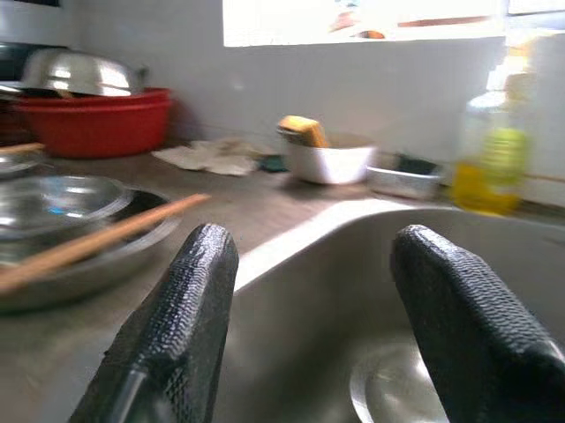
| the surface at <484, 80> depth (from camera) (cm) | 42.9 |
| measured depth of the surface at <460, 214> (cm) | 41.6 |
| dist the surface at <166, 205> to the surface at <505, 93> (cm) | 36.3 |
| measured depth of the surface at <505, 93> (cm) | 37.5 |
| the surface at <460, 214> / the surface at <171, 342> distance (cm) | 42.3 |
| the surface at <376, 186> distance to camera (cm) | 46.9 |
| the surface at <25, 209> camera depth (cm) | 33.7 |
